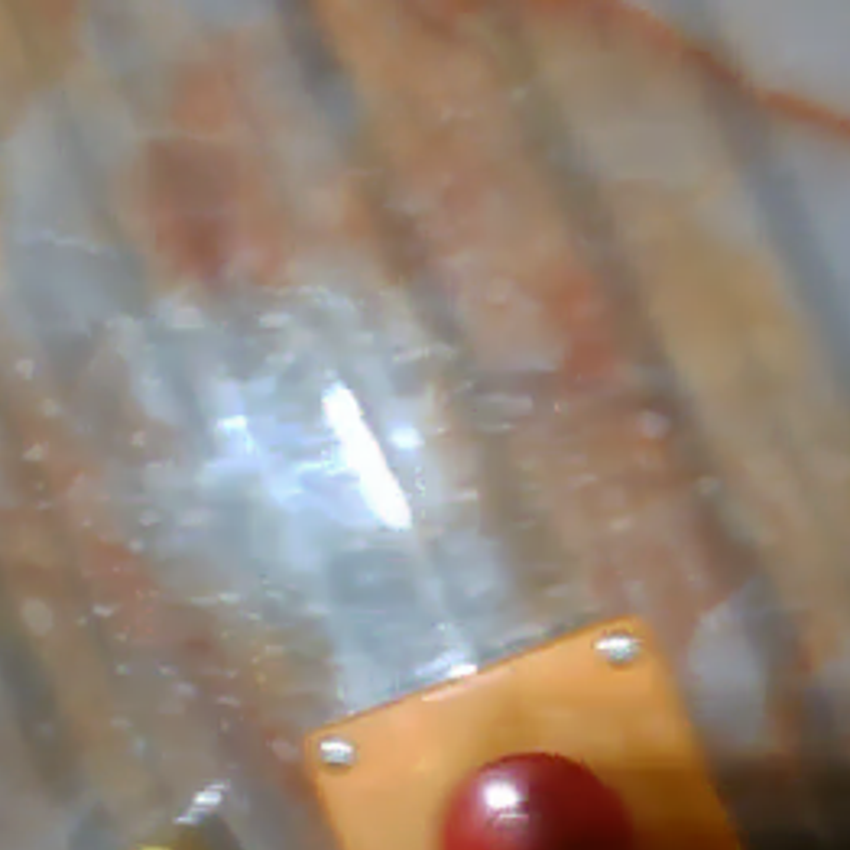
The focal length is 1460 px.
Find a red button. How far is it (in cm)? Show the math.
Pixel: (540, 838)
Edges: (442, 835), (631, 835)
Span in the image = 631 - 442 = 189 px
Actual span ≈ 3.7 cm
Distance = focal length * actual span / span in the image = 1460 * 3.7 / 189 = 28.6 cm
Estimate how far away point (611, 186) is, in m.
0.375
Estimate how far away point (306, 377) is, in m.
0.379
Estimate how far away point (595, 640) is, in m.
0.309
